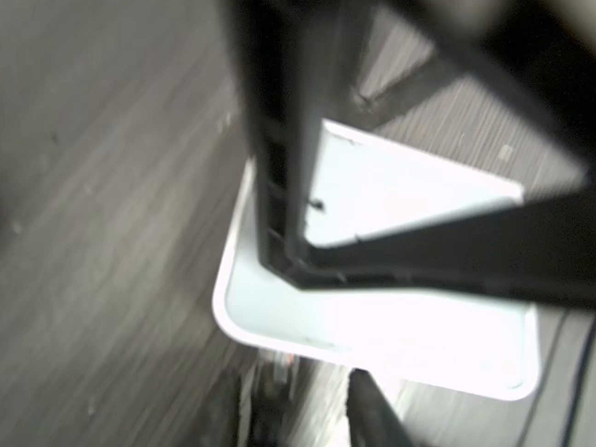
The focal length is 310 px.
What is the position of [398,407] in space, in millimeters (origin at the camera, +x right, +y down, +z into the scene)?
(38, 65, 121)

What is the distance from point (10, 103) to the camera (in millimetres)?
104

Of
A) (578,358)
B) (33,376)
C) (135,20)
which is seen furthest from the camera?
(578,358)

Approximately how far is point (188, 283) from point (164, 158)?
0.145 feet

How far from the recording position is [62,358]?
99mm

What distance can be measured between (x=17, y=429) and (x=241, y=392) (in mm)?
68

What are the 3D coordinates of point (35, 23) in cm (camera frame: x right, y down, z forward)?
(-9.8, -6.9, 10.9)

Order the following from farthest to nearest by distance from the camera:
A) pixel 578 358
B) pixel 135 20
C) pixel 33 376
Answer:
pixel 578 358
pixel 135 20
pixel 33 376

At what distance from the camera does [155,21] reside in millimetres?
120

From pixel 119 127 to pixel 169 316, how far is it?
67mm

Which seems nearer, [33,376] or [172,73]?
[33,376]

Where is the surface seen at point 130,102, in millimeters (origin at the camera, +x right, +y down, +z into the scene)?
(-63, -43, 114)

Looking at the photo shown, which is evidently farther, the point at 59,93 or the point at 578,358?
the point at 578,358

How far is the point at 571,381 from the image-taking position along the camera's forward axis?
0.462ft

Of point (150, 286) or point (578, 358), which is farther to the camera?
point (578, 358)

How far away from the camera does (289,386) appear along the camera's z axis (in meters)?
0.113

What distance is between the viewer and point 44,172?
10.4cm

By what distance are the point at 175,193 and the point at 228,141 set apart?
0.090 ft

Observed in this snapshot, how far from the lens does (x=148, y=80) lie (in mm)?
116

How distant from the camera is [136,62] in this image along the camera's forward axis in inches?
4.57

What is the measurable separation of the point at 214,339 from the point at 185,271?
0.025 meters

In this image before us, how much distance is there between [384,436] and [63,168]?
124 millimetres

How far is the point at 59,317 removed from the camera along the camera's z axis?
100mm
